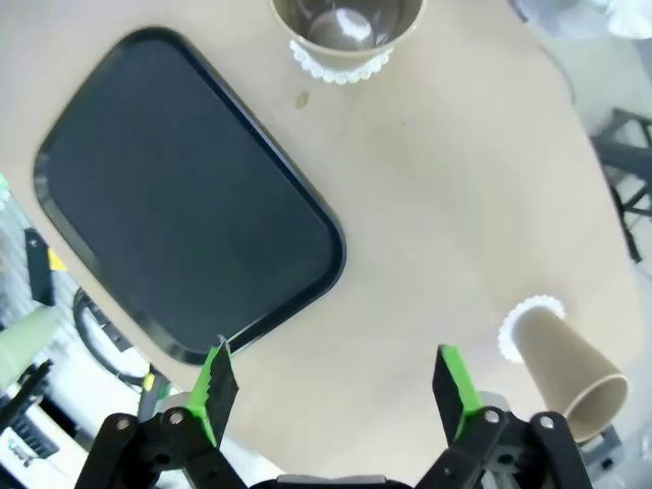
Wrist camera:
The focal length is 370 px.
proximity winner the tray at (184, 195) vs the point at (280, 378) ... tray at (184, 195)
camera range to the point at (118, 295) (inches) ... 15.5
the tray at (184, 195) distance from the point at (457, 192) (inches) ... 10.9
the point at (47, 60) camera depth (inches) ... 11.7
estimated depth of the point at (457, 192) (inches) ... 14.0
